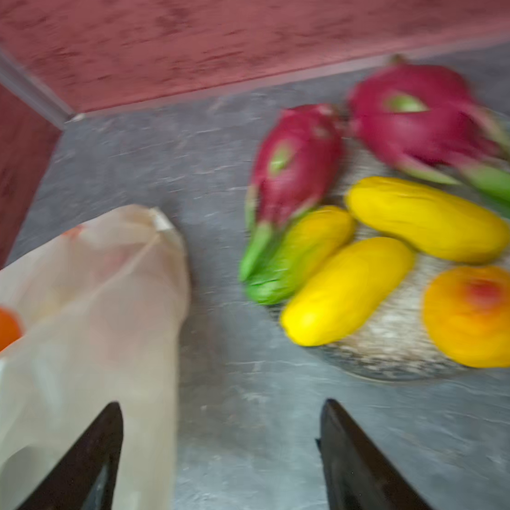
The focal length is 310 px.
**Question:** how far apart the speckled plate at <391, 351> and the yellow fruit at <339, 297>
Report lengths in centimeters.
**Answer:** Best guess: 6.9cm.

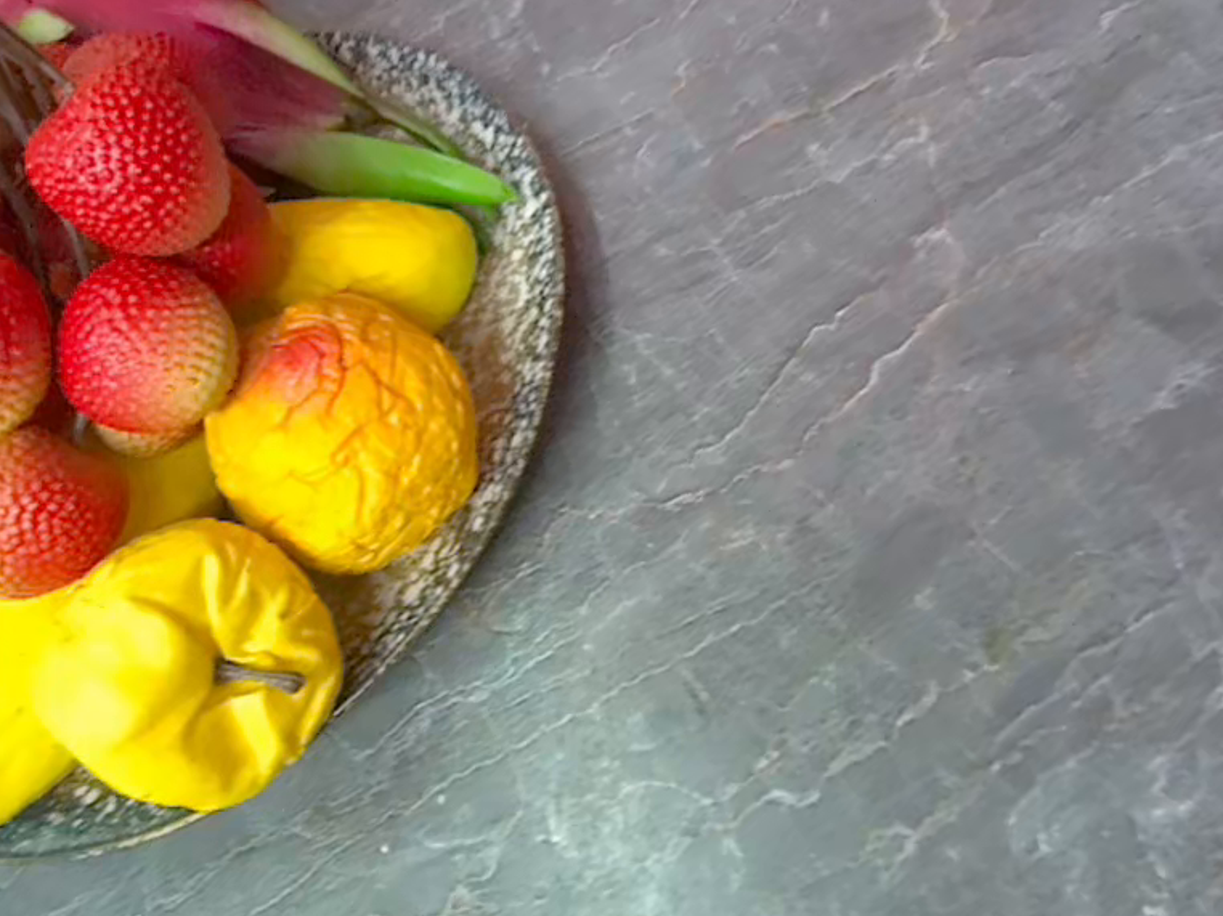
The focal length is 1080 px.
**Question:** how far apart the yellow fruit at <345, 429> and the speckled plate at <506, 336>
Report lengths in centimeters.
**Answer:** Best guess: 7.7cm.

